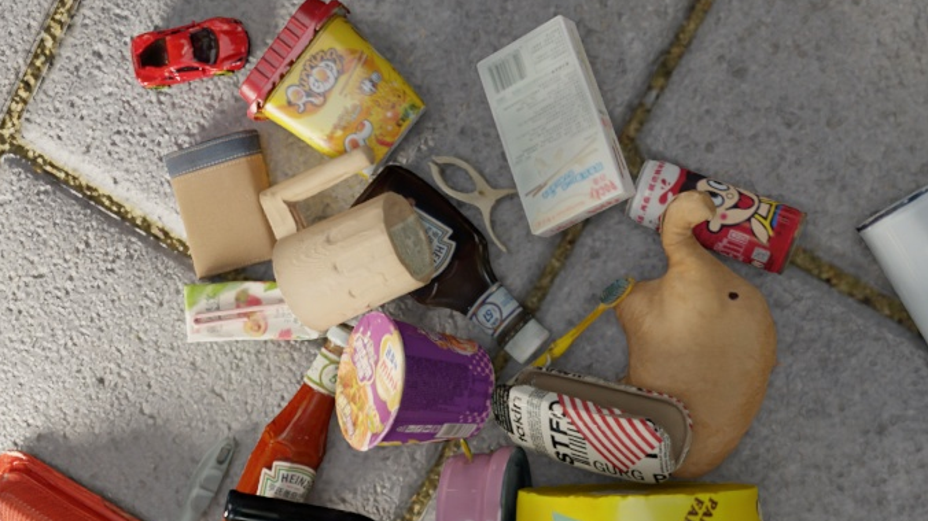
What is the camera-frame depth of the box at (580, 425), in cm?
97.8
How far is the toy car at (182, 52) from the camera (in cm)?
109.0
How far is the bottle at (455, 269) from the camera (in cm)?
105.0
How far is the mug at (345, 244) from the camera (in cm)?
100.7
